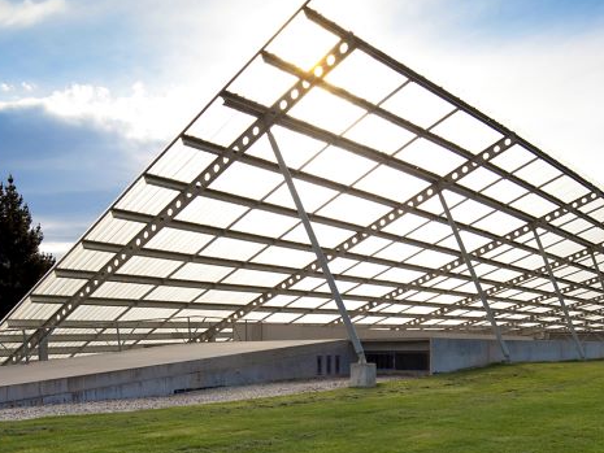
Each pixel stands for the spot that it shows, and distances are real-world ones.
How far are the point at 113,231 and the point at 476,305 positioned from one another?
34625 mm

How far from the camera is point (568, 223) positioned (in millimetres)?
36858

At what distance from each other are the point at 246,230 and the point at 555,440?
18.1 metres

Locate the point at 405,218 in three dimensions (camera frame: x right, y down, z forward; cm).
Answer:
(464, -39, 3147)

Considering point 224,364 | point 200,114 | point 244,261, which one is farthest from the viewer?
point 244,261

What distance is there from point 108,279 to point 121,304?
3.72m

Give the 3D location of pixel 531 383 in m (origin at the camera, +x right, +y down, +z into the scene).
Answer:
(7.11, 4.80, 22.26)

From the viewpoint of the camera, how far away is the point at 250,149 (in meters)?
23.1

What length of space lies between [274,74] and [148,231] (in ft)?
27.6

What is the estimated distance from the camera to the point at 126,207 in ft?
78.1

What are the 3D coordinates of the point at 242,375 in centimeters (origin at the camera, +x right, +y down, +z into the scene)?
(-221, 551, 2719)

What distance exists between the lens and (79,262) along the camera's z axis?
25.8 metres

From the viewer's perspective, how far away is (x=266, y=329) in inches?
1766

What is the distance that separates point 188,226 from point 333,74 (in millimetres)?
8719

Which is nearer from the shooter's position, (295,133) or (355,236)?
(295,133)

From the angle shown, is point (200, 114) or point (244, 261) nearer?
point (200, 114)

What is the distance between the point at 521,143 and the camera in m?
26.8

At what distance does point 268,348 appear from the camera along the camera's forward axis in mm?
28983

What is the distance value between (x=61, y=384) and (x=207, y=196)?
746 cm

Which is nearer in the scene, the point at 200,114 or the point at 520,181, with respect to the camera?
the point at 200,114

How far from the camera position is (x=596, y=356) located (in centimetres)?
4606

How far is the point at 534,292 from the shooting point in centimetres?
5082

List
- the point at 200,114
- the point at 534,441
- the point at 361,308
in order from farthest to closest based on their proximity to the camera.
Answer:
the point at 361,308
the point at 200,114
the point at 534,441
